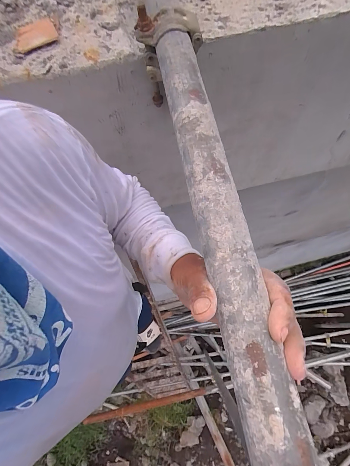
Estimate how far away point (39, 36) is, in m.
0.385
